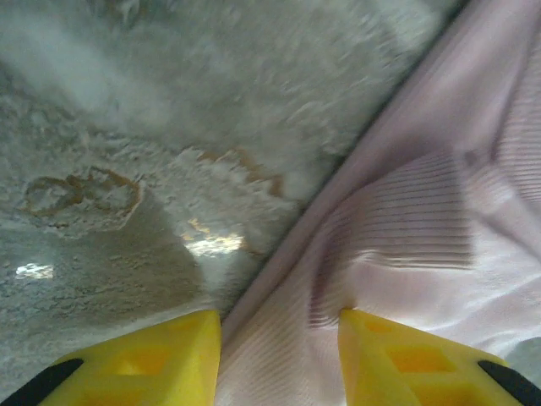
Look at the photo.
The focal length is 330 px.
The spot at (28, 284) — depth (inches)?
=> 2.9
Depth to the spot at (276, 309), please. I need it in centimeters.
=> 9.8
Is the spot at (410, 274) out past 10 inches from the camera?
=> No
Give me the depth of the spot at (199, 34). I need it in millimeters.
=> 62
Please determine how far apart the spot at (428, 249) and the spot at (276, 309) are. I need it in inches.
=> 1.8
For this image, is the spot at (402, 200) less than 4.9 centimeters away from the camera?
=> No
